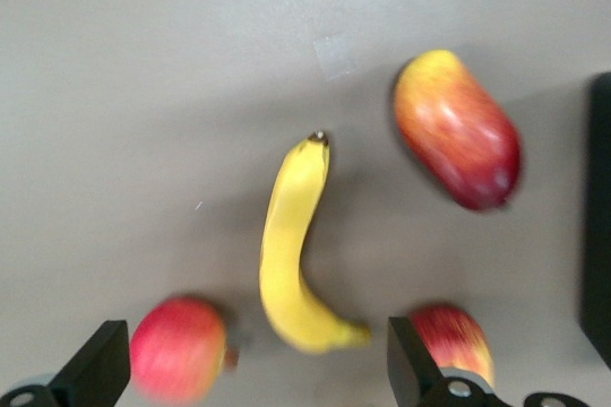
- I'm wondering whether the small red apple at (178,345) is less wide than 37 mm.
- no
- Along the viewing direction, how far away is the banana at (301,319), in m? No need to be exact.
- about 0.35 m
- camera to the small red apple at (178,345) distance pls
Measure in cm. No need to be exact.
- about 33 cm
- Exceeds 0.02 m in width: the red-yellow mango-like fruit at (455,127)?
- yes
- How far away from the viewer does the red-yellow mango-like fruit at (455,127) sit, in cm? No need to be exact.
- about 28 cm
